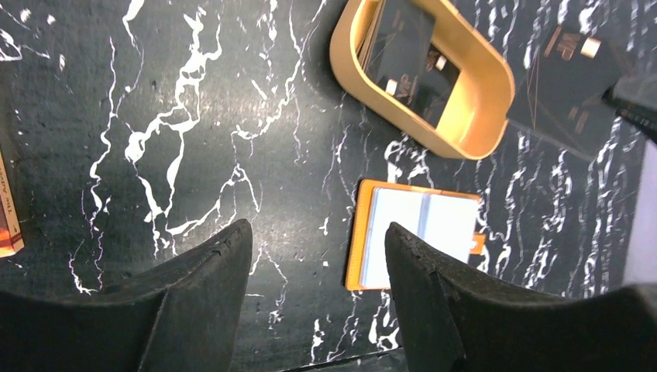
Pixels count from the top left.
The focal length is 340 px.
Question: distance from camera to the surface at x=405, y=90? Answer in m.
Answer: 0.286m.

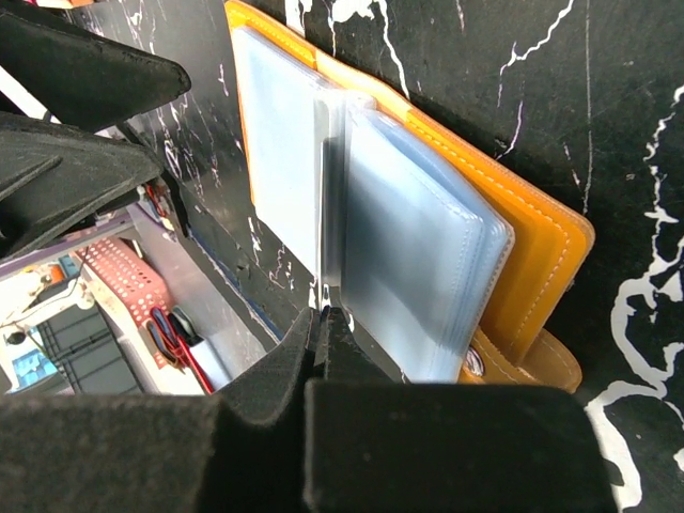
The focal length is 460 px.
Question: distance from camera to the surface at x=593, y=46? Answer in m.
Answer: 0.086m.

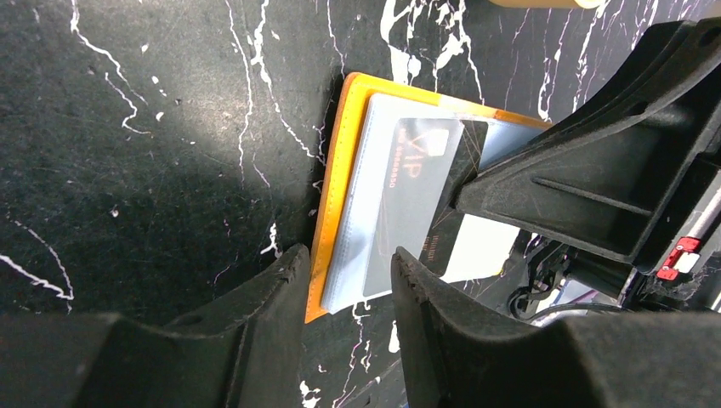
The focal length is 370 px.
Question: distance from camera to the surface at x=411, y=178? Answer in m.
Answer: 0.158m.

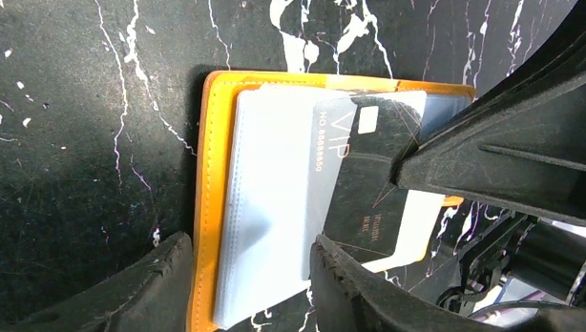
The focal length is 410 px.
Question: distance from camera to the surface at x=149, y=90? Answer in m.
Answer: 0.120m.

